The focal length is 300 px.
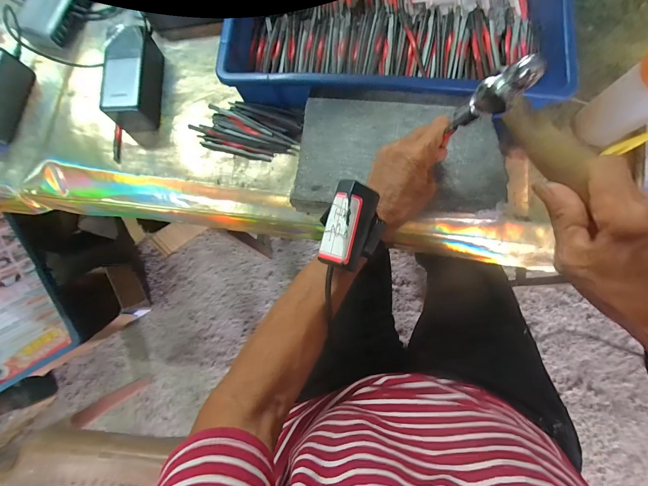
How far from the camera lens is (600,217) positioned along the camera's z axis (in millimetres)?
179

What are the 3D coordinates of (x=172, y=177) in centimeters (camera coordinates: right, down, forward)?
(-20.8, -9.0, 41.9)

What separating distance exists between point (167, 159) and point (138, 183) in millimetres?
53

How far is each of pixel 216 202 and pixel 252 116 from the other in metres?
0.128

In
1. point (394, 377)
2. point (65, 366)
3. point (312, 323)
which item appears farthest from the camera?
point (65, 366)

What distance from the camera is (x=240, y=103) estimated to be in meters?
0.425

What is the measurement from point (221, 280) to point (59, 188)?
0.527 meters

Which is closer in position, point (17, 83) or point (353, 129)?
point (353, 129)

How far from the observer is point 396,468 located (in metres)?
0.216

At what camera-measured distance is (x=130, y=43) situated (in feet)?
1.310

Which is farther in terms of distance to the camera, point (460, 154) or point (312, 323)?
point (460, 154)

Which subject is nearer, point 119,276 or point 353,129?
point 353,129

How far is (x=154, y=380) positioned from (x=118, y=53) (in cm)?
82.6

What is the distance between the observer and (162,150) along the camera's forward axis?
0.430m

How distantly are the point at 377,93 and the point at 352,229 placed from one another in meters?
0.223

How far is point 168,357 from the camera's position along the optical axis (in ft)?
2.919

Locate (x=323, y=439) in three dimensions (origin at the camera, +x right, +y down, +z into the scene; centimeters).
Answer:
(0.0, 15.9, 24.5)

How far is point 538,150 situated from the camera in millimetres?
197

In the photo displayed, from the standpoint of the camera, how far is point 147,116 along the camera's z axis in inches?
16.16

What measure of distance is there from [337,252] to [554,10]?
1.398ft

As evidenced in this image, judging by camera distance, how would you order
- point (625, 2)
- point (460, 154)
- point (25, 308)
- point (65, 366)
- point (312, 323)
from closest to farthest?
point (312, 323), point (460, 154), point (625, 2), point (25, 308), point (65, 366)

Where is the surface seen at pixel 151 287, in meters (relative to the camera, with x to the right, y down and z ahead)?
(-0.520, 0.132, 0.915)

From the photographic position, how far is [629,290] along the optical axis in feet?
0.575
